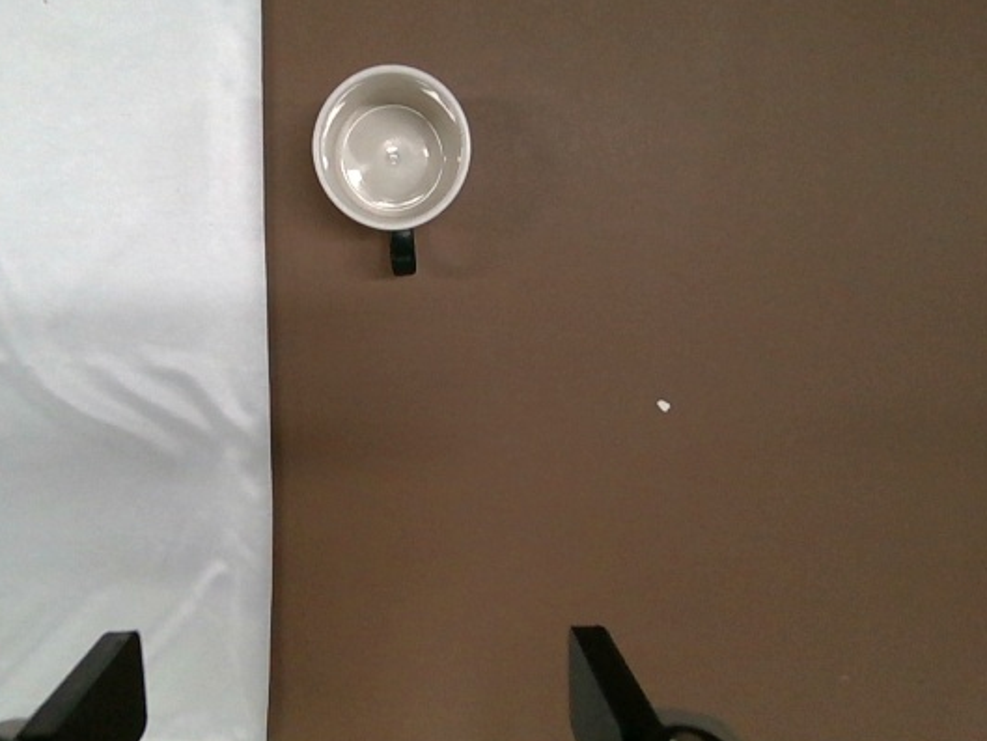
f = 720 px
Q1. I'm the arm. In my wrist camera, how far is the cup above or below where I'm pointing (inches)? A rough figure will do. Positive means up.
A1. 8

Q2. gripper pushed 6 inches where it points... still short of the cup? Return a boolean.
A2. True

